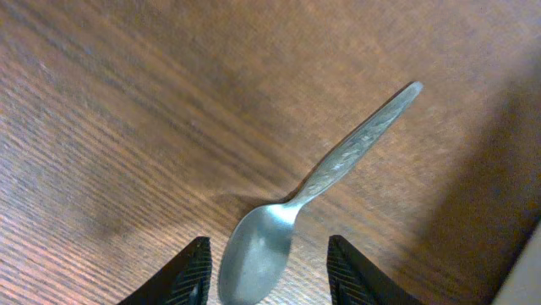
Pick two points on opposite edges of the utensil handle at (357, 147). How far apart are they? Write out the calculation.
Real span ≈ 1.2 cm
Endpoints: (347, 137), (364, 154)
Apparent span = √((364 - 347)² + (154 - 137)²) = 24 px
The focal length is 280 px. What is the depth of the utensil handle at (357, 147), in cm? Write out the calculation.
Depth = focal length × real span / apparent span = 280 × 1.2 / 24 = 14.0 cm
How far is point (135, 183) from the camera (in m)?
0.11
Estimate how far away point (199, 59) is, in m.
0.11
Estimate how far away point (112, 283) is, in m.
0.10
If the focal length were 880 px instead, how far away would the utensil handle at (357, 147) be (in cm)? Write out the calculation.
Depth = focal length × real span / apparent span = 880 × 1.2 / 24 = 44.0 cm
